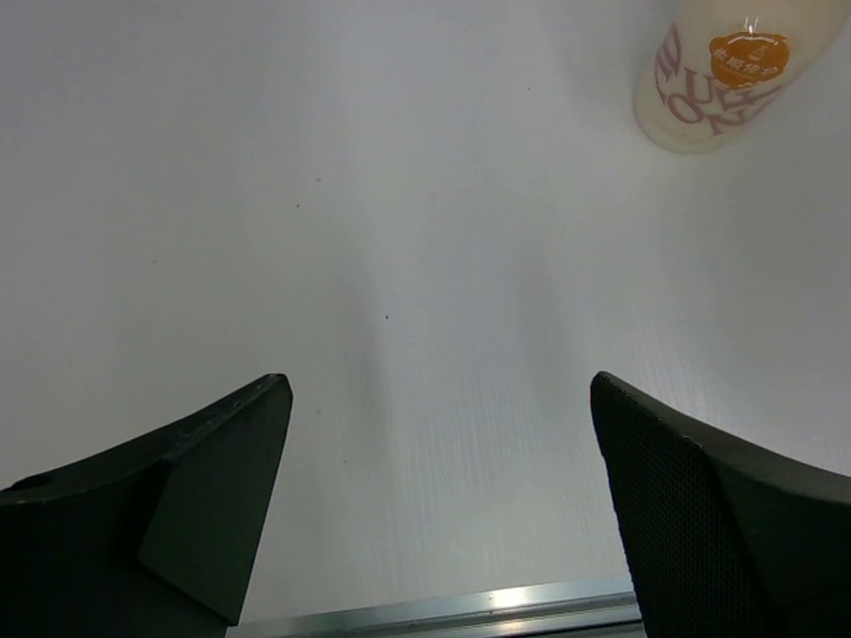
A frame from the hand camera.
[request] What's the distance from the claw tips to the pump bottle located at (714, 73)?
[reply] 24.7 cm
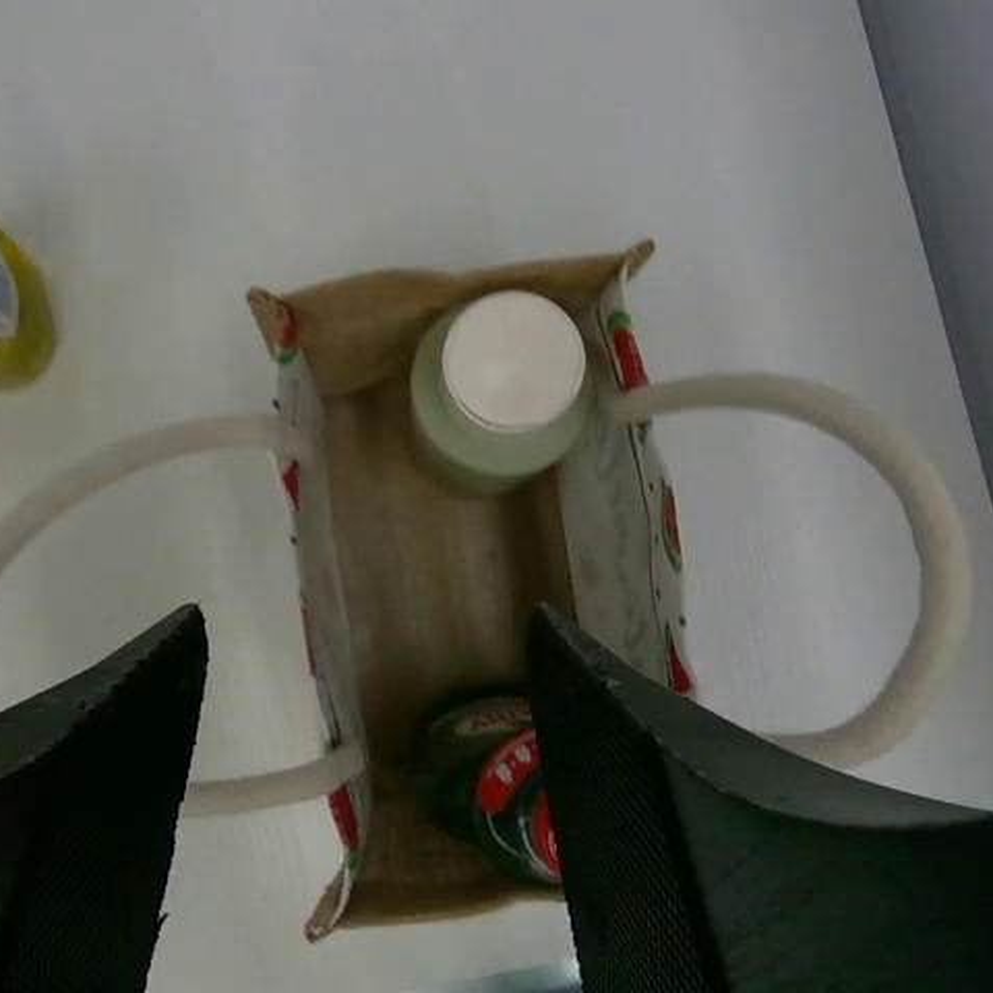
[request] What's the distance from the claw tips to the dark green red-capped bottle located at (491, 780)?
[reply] 12.9 cm
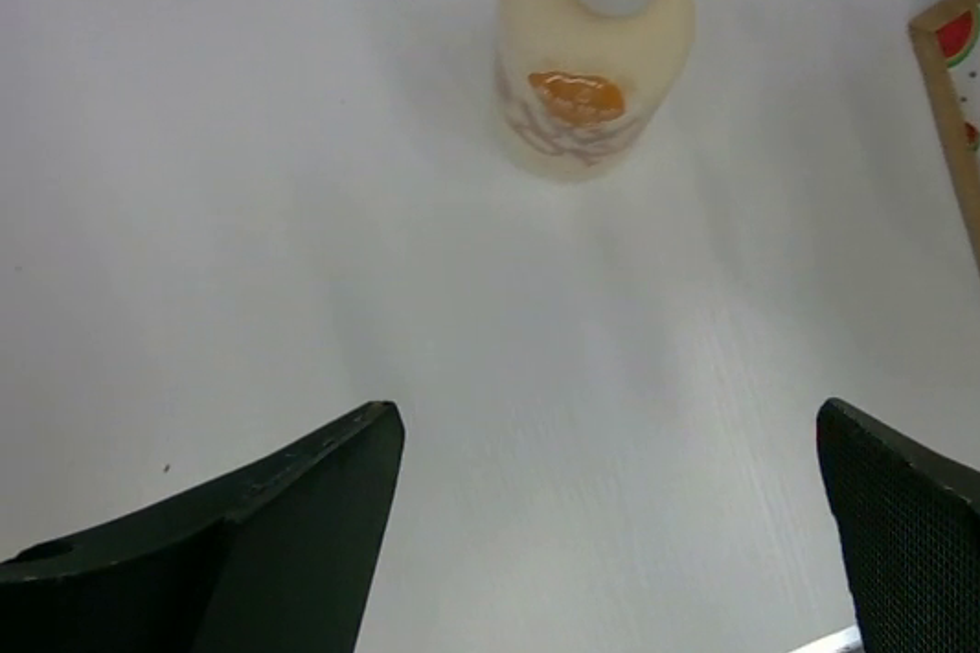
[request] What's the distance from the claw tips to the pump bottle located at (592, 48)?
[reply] 15.5 cm
